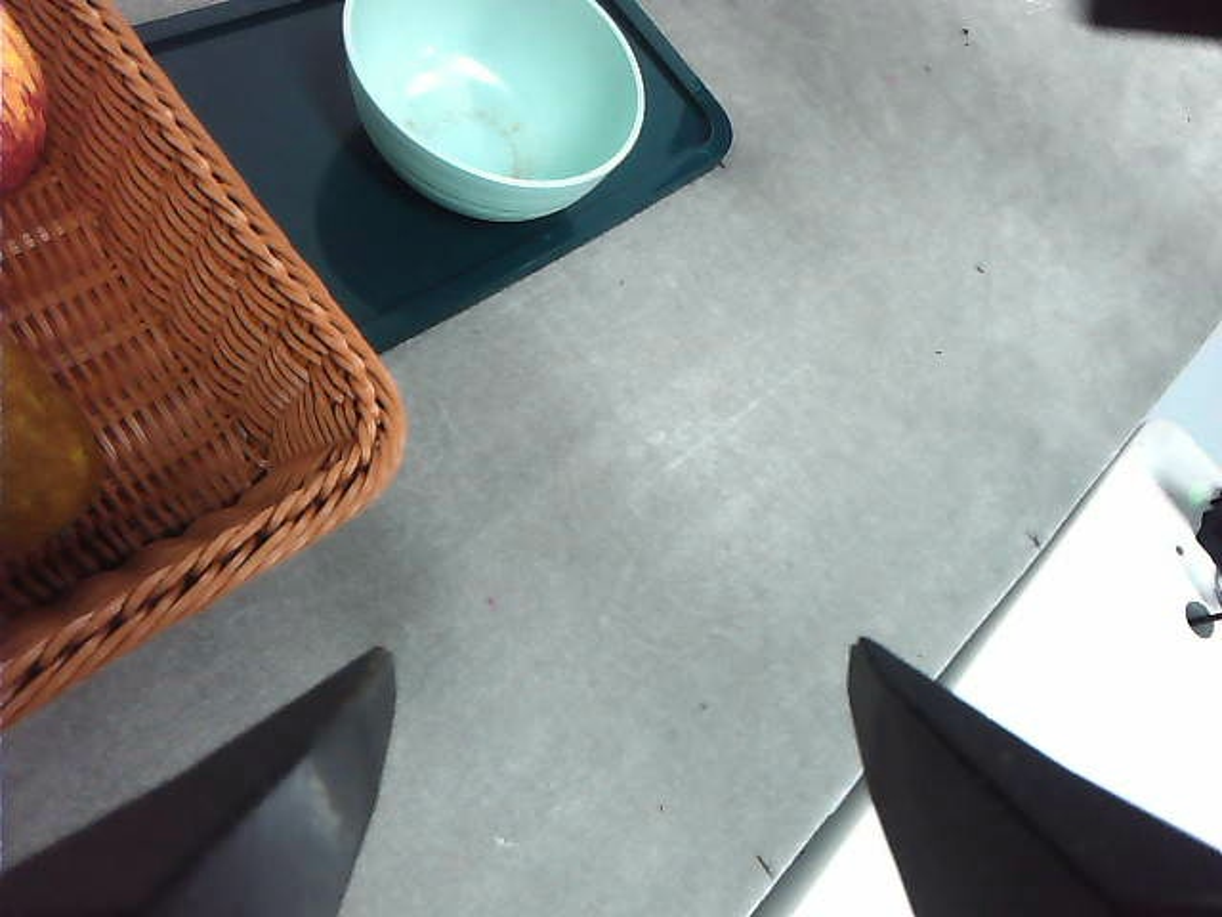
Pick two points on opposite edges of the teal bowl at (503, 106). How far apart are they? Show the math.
Physical size ≈ 11.3 cm
Opposite edges: (359, 110), (644, 110)
Apparent size = 644 - 359 = 285 px
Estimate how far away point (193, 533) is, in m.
0.261
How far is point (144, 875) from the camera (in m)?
0.071
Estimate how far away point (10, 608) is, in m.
0.255
